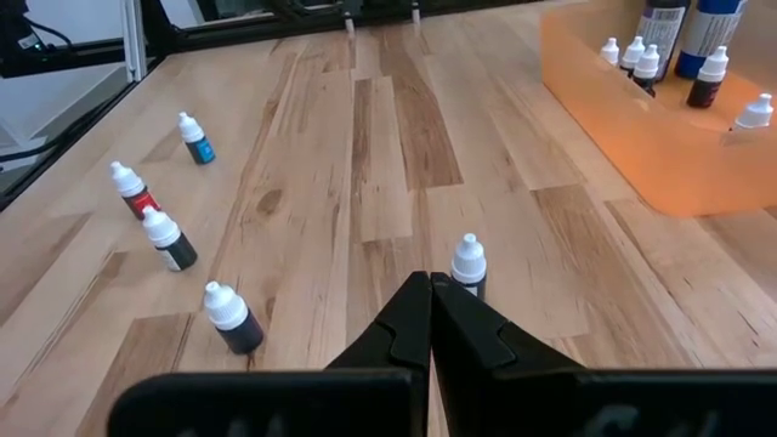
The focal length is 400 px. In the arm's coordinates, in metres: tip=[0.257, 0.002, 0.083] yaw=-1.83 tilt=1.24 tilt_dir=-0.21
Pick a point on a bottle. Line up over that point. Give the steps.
Bottle: at (469, 262)
Spot straight below the gripper: (446, 436)
Gap right in the image ≈ 0.020 m
Gap up in the image ≈ 0.065 m
Image right, in the arm's axes = (cos(yaw), sin(yaw)) = (cos(-1.83), sin(-1.83)) = (-0.256, -0.967)
Image up, in the arm's axes = (-sin(yaw), cos(yaw)) = (0.967, -0.256)
Move = gap right × image right + gap up × image up = 0.020 × (-0.256, -0.967) + 0.065 × (0.967, -0.256) = (0.058, -0.036) m
New position = tip + move = (0.257, 0.002) + (0.058, -0.036) = (0.315, -0.034) m
Length of the move = √(0.058² + (-0.036)²) = 0.068 m
Already lined up (within 0.02 m)? 0.068 ≥ 0.02, so no
